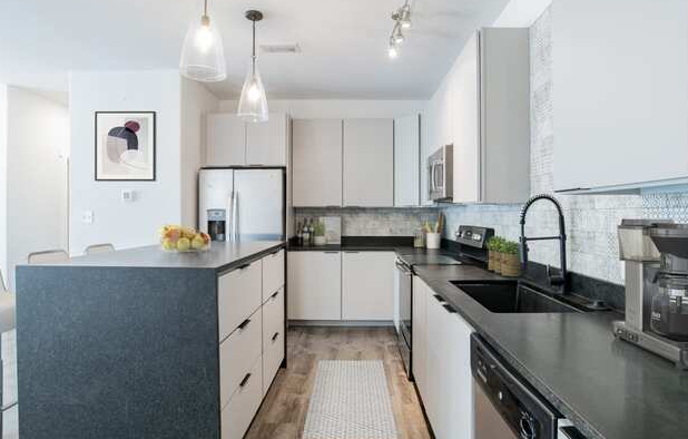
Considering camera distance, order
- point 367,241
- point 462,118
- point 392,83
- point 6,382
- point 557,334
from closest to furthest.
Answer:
point 557,334 → point 462,118 → point 6,382 → point 392,83 → point 367,241

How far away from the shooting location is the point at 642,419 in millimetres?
657

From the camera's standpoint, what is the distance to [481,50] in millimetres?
2048

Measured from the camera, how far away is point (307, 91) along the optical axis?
4.24 meters

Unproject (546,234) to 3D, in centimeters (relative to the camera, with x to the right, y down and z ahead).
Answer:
(107, 8, 202)

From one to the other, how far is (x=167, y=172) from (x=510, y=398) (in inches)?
138

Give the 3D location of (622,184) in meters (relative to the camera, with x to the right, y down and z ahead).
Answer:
(0.68, -0.09, 0.93)

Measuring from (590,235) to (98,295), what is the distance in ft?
6.90

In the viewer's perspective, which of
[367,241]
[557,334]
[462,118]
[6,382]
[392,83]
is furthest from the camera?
[367,241]

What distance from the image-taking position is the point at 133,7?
8.12 ft

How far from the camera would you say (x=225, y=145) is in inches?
161

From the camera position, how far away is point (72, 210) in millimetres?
3669

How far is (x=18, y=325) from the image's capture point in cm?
161

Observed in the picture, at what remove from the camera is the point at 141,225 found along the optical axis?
3684 mm

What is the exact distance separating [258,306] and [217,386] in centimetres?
71

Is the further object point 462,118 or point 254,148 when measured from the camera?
point 254,148

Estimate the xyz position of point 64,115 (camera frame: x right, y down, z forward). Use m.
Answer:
(-3.59, -1.34, 4.92)

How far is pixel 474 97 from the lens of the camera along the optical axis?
6.87ft

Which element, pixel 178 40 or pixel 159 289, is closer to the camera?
pixel 159 289

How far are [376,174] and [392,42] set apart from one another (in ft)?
6.42

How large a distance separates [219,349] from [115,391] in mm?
455

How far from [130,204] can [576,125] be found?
372 centimetres
